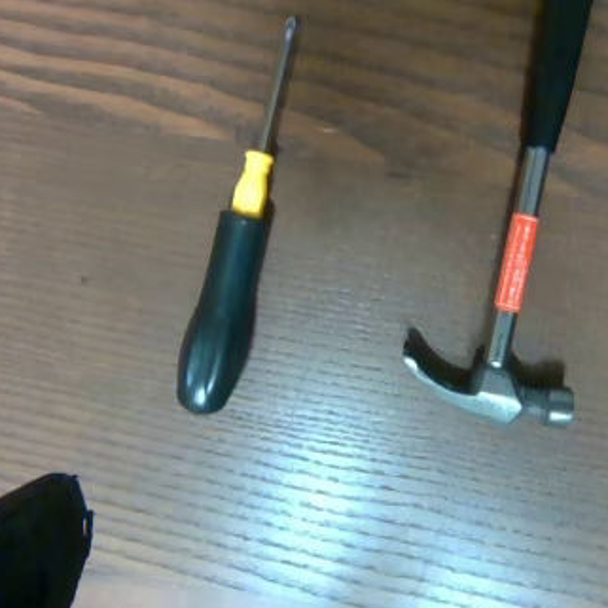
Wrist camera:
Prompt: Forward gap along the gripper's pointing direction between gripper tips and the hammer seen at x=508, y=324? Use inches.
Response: 5.1 in

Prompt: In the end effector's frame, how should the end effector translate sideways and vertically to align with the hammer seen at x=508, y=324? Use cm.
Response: 4.5 cm right / 3.8 cm down

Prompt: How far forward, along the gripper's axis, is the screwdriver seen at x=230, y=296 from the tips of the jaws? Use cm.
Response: 13.2 cm

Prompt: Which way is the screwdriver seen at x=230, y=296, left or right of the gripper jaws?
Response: left

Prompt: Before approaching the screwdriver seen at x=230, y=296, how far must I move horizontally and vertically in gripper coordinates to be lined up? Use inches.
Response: 2.3 in left / 1.1 in down

